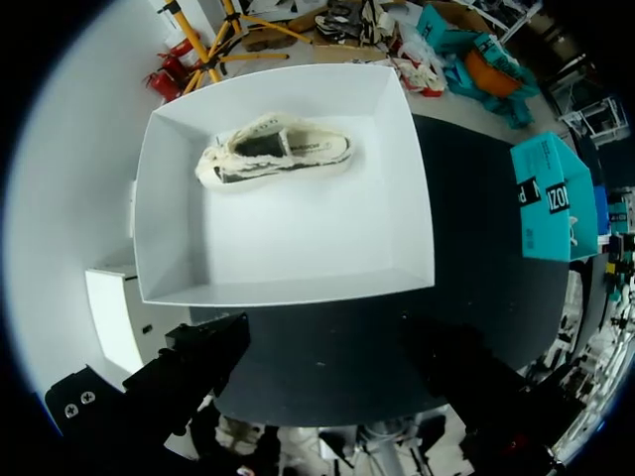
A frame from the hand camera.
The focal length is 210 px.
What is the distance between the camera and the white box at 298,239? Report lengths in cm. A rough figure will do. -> Approx. 34cm
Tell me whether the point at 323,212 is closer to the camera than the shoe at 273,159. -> No
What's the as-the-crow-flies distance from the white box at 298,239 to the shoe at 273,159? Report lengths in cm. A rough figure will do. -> Approx. 14cm
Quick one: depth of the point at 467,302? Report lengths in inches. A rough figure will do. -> Approx. 14in
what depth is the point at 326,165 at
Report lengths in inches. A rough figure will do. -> Approx. 12in
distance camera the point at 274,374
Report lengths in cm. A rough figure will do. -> Approx. 35cm
